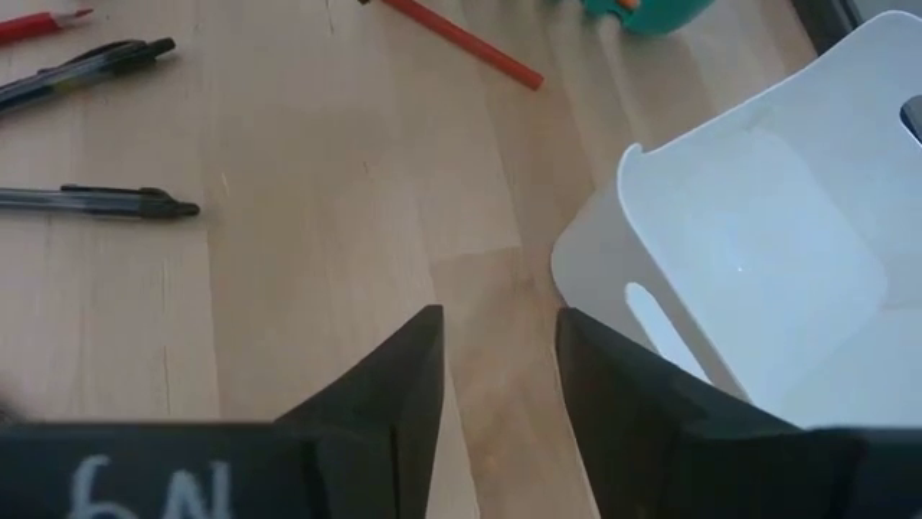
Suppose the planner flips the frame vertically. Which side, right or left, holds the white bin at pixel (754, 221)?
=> right
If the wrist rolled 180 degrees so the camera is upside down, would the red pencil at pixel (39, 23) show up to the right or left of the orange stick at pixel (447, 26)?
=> right
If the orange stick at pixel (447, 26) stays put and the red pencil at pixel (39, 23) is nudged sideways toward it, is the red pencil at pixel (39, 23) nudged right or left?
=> right
